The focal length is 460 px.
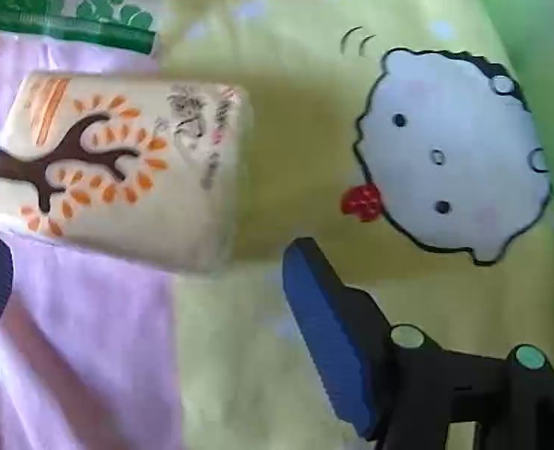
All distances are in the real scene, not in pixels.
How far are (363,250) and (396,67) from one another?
0.06m

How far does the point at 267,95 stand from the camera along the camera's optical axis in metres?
0.14

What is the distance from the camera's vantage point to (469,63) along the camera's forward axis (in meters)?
0.14

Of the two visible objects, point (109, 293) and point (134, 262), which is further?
point (109, 293)

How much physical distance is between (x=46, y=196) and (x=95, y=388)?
61 mm

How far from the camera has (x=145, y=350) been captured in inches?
5.01

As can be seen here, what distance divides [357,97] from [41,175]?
95mm

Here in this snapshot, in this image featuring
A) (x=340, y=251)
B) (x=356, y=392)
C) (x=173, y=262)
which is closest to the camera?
(x=356, y=392)

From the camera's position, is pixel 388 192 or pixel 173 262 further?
pixel 388 192

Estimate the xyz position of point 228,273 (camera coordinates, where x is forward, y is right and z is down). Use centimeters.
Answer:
(13.0, -1.3, 1.4)

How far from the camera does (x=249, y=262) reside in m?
0.13

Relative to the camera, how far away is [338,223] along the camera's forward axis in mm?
131

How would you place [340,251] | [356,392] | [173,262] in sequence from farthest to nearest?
[340,251] → [173,262] → [356,392]

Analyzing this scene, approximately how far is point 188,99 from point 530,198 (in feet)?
0.36

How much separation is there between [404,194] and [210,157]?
5.9 centimetres

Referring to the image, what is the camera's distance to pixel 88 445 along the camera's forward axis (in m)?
0.12

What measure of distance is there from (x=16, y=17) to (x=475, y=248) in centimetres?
15.7

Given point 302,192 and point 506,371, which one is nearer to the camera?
point 506,371

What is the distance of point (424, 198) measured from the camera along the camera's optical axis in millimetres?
131

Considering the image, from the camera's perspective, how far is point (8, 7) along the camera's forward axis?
0.360ft

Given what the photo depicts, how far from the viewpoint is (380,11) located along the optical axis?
141 millimetres

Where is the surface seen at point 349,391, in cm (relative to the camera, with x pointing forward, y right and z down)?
(7.7, 1.4, 3.0)

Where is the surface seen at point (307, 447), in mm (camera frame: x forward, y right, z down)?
(122, 12, 64)
